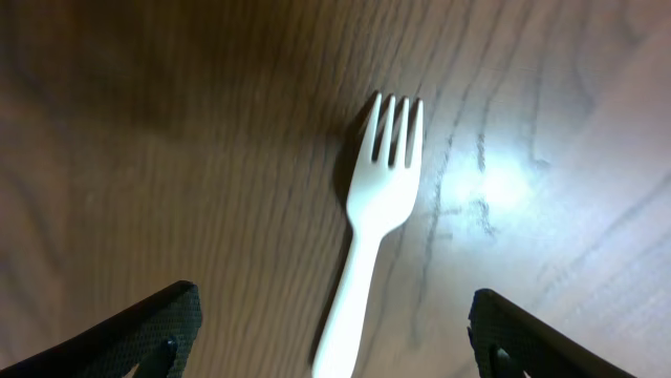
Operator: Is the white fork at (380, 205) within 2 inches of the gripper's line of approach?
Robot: yes
